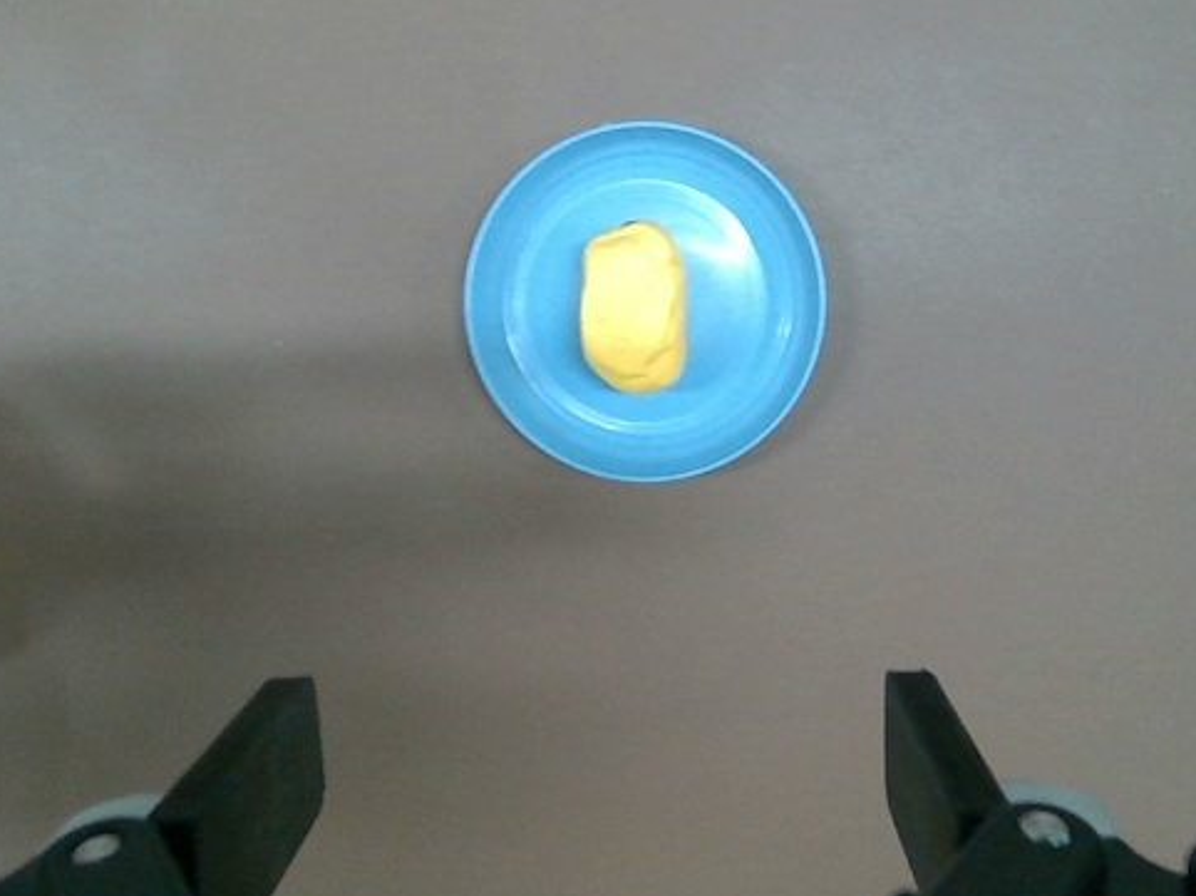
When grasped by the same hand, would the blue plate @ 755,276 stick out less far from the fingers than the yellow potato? no
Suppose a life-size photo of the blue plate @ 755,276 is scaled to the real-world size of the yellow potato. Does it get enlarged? no
